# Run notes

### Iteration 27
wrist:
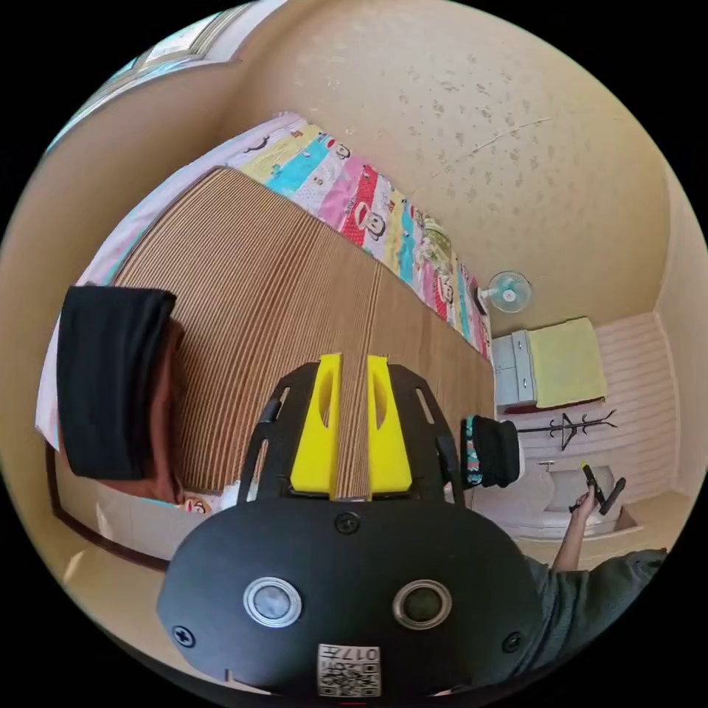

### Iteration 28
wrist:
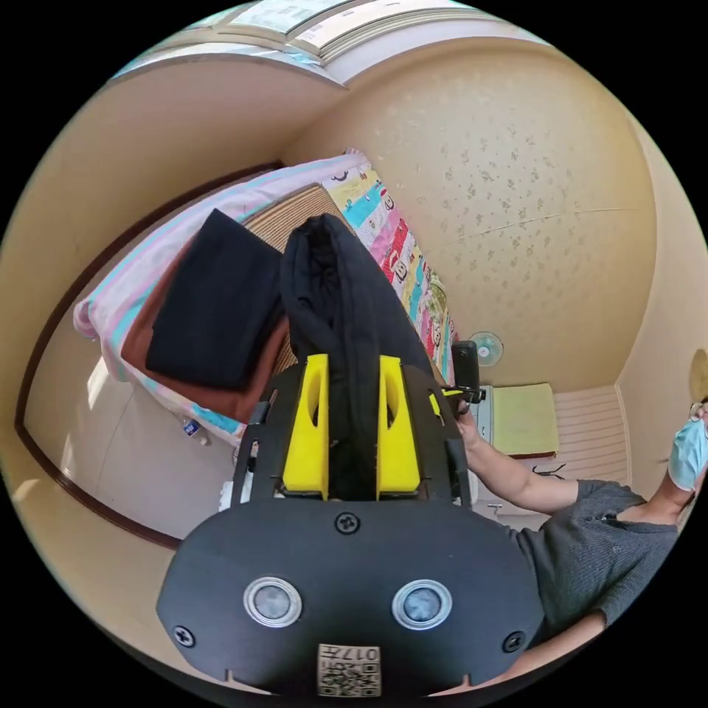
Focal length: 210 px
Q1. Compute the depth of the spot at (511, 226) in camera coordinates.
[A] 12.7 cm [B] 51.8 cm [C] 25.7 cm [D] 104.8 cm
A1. [D] 104.8 cm

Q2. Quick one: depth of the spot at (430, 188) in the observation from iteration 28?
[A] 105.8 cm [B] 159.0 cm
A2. [A] 105.8 cm

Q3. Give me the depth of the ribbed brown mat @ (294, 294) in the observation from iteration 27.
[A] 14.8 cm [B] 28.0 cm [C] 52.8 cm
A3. [C] 52.8 cm

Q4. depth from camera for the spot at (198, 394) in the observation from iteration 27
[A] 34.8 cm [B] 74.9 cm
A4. [A] 34.8 cm

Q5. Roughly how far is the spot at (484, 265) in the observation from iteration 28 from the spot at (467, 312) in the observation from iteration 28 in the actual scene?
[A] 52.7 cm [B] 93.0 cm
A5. [A] 52.7 cm

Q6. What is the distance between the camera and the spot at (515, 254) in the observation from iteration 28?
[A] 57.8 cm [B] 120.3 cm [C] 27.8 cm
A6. [B] 120.3 cm

